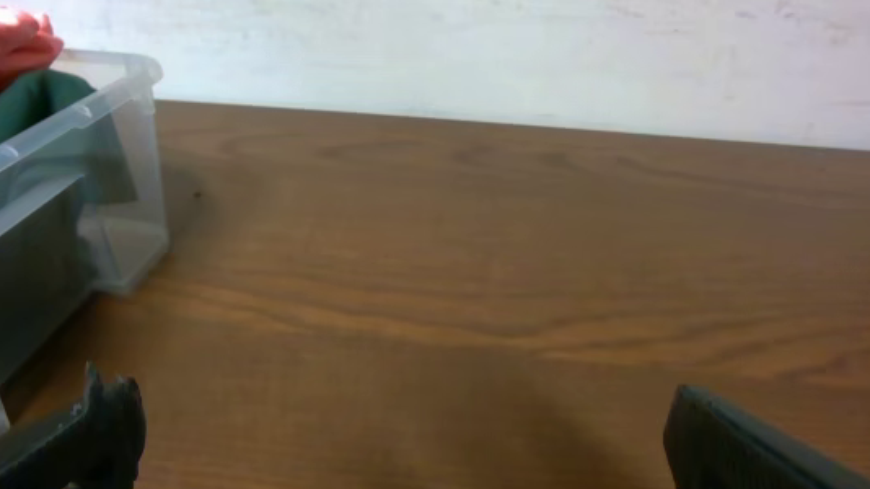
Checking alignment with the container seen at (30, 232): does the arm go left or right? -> left
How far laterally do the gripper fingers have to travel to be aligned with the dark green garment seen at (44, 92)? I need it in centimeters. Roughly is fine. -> 21 left
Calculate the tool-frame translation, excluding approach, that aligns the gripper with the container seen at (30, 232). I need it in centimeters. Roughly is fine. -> 20 left, 4 down
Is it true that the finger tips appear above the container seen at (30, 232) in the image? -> no
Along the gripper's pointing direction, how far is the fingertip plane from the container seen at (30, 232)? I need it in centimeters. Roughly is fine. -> 18
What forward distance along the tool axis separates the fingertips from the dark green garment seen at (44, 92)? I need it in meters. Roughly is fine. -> 0.24
